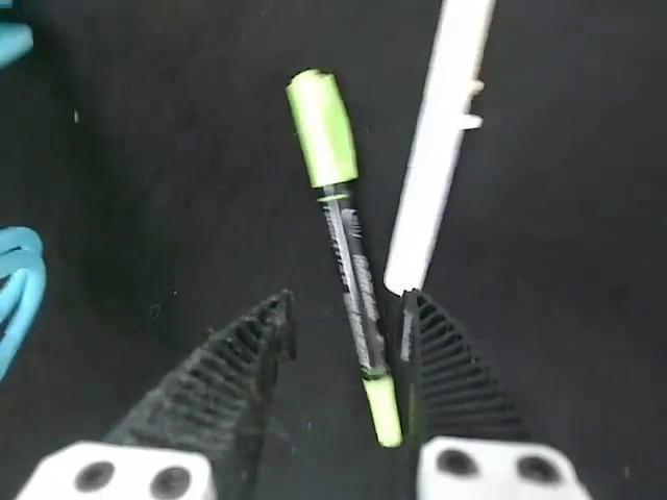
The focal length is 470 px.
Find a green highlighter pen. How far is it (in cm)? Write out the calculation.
Pixel: (344, 250)
Endpoints: (308, 70), (397, 411)
Apparent size = √((397 - 308)² + (411 - 70)²) = 352 px
True size ≈ 14.0 cm
Distance = focal length · true size / apparent size = 470 · 14.0 / 352 = 18.7 cm
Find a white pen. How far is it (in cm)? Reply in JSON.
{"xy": [438, 145], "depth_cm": 18.2}
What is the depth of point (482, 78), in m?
0.182
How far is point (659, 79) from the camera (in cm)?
17.9
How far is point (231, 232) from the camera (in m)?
0.191
